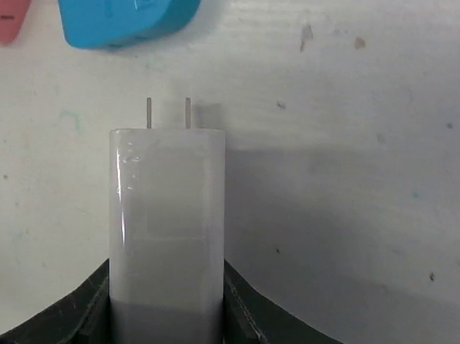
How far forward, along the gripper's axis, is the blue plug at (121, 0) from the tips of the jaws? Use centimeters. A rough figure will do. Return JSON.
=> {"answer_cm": 6}
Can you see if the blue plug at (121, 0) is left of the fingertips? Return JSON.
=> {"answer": true}
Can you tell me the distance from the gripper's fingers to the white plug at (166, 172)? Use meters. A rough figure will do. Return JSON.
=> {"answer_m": 0.05}
